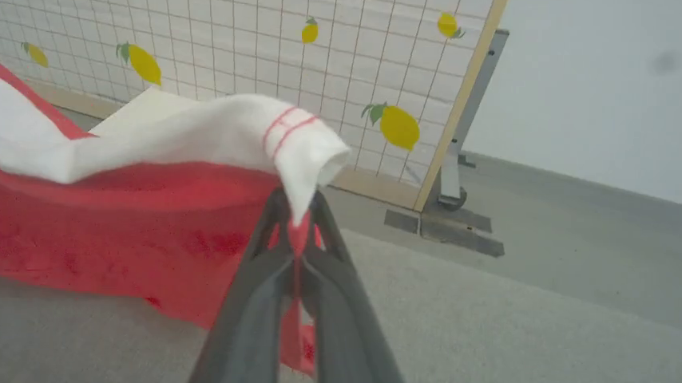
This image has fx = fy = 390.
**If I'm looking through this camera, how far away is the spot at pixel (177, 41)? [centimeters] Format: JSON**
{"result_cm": 77.2}

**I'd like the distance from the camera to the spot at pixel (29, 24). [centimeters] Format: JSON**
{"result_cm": 83.1}

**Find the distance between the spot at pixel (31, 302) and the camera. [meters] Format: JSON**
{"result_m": 0.241}

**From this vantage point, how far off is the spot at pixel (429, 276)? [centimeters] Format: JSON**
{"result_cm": 33.6}

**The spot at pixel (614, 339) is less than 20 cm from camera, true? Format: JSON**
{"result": false}

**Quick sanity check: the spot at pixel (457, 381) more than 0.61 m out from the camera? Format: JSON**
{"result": false}

